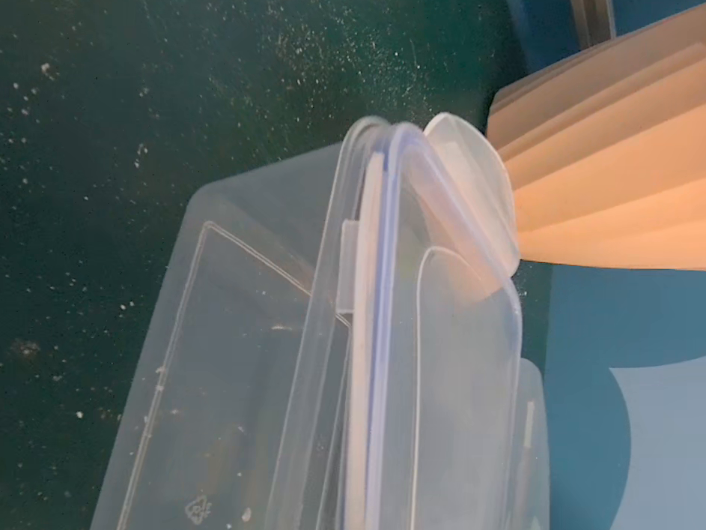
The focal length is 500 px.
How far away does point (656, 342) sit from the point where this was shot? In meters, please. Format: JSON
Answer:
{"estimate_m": 0.632}
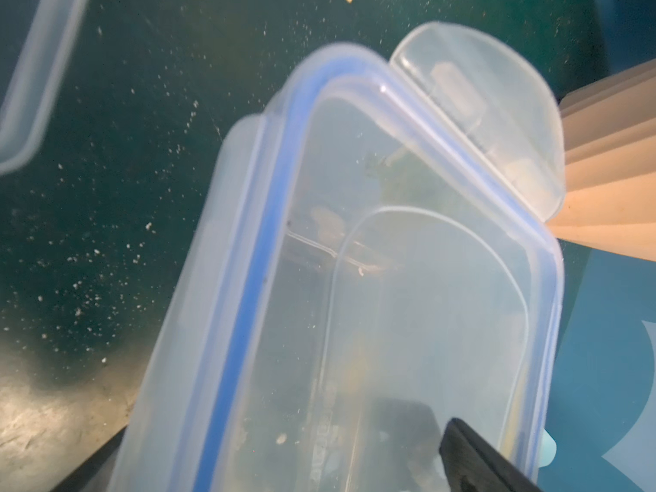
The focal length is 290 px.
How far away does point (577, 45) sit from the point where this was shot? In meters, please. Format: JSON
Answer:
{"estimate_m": 0.317}
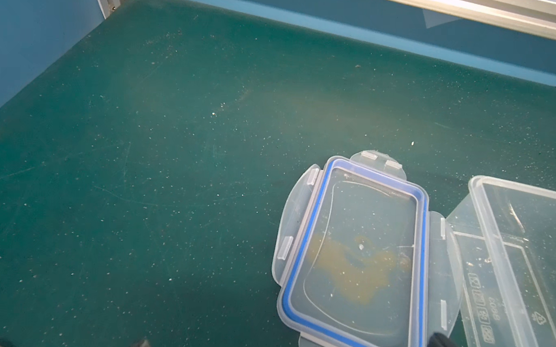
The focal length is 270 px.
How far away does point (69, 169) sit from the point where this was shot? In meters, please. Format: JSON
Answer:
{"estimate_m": 0.203}
